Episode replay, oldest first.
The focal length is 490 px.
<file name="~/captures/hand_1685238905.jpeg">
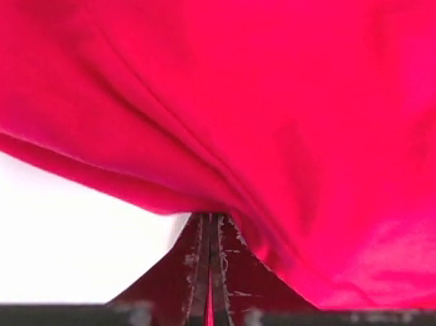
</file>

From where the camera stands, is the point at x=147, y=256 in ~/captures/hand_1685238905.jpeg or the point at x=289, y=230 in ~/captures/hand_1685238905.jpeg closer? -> point at x=289, y=230 in ~/captures/hand_1685238905.jpeg
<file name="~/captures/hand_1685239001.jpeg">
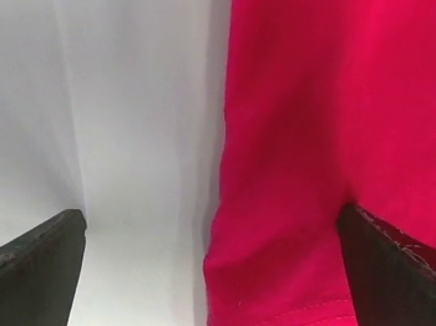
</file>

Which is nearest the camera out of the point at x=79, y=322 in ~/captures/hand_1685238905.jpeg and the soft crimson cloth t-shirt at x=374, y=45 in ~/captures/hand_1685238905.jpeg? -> point at x=79, y=322 in ~/captures/hand_1685238905.jpeg
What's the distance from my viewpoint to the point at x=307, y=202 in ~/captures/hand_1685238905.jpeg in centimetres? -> 14.2
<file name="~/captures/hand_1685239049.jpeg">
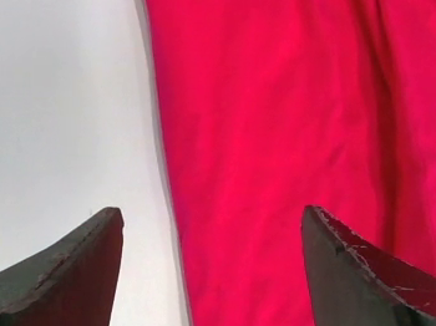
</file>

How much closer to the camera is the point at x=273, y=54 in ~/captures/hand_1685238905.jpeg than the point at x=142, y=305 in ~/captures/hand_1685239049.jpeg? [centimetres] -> 13.8
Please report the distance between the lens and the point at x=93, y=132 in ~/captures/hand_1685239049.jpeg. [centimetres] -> 24.9
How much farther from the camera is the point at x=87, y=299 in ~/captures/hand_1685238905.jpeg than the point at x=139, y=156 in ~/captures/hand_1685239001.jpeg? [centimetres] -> 3.0
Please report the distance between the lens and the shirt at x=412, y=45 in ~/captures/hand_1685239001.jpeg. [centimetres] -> 12.8
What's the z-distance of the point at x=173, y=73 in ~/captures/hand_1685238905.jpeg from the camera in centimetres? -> 12.6
